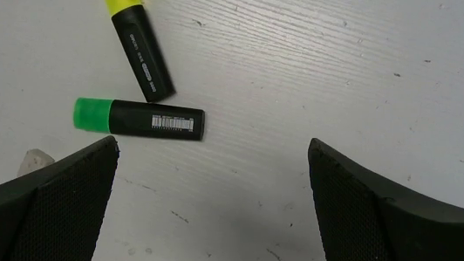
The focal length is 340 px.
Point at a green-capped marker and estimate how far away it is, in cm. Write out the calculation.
Pixel: (97, 115)
Opposite edges: (74, 113), (203, 124)
Size in the image = √((203 - 74)² + (124 - 113)²) = 129 px
Actual size ≈ 10.5 cm
Distance from the camera = focal length × actual size / size in the image = 340 × 10.5 / 129 = 27.7 cm
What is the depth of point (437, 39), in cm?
23.6
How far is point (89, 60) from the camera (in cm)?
28.5
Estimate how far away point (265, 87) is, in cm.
25.9
